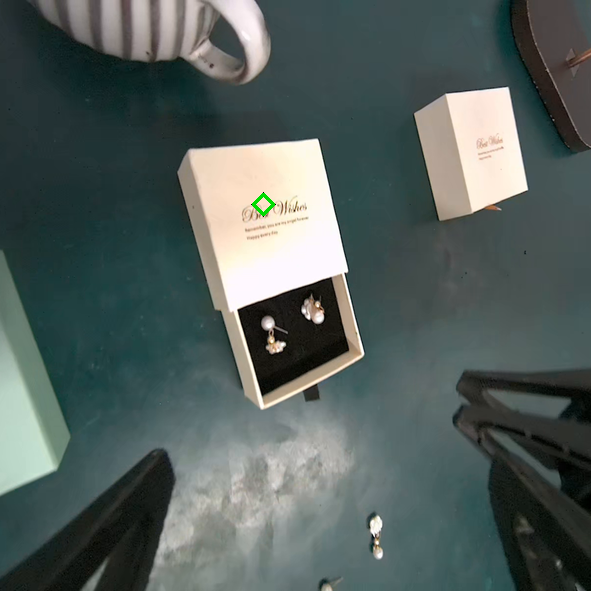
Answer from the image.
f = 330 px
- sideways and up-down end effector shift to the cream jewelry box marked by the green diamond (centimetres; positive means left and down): 3.9, -4.5
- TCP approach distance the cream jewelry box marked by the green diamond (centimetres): 11.6
